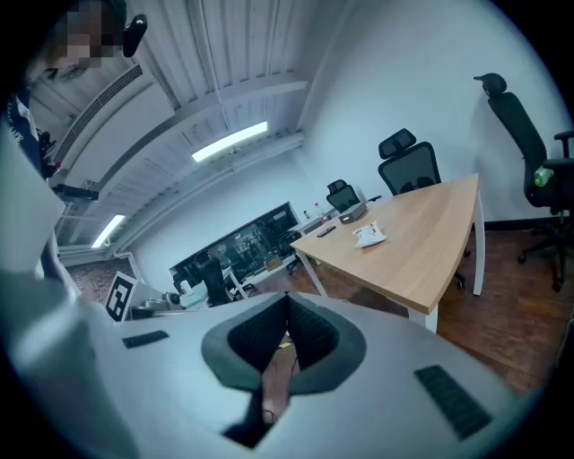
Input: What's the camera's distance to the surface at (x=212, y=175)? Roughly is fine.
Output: 241 cm
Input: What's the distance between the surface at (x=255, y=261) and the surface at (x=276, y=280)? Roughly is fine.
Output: 86 cm
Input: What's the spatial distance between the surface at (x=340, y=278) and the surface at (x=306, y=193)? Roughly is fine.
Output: 227 cm
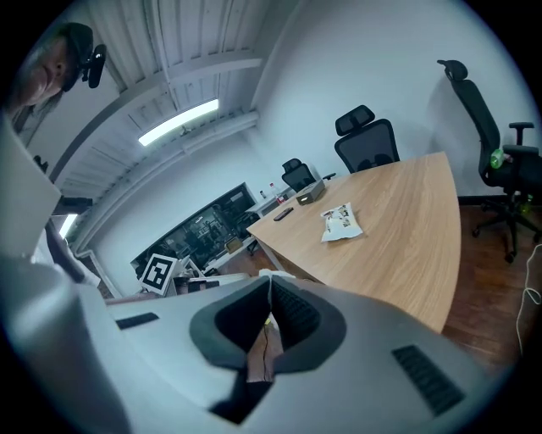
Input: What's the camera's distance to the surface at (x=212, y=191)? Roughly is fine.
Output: 279 cm
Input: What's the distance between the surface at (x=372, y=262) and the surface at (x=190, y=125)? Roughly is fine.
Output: 346 cm
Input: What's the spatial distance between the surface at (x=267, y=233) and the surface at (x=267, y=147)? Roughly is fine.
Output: 273 cm
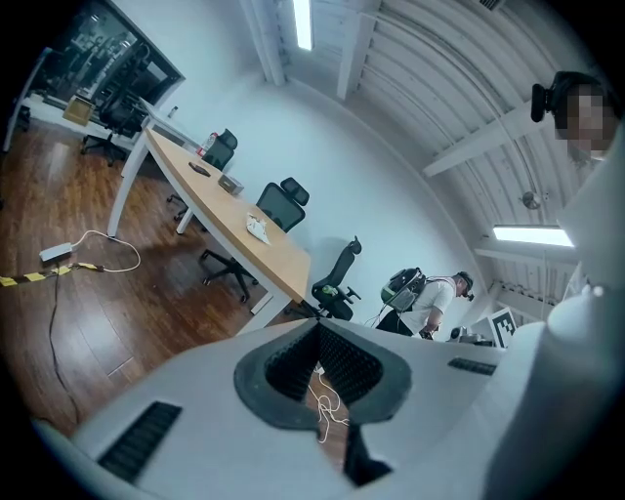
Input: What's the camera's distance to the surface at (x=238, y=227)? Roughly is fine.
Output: 52 cm
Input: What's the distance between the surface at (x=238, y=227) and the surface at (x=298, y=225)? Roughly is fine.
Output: 151 cm
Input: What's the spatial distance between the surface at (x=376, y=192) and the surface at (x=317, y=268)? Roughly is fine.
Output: 137 cm
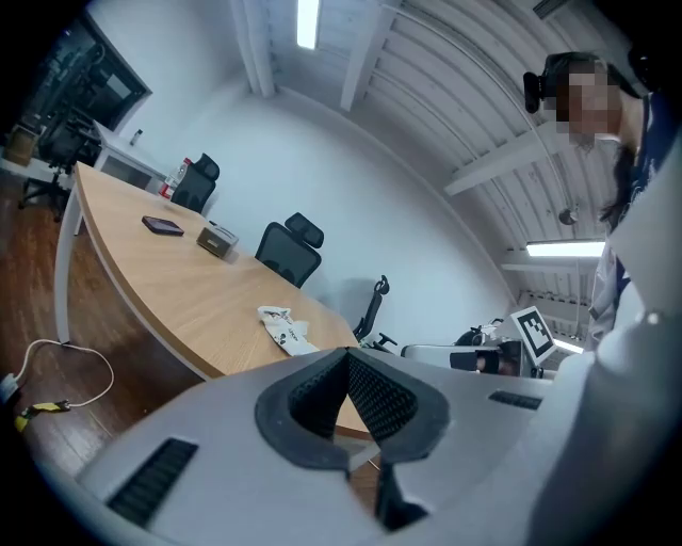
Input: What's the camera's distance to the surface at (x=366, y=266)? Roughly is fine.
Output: 187 cm
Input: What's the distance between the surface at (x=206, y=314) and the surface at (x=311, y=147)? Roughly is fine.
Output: 211 cm
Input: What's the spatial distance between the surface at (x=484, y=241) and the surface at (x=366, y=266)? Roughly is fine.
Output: 207 cm
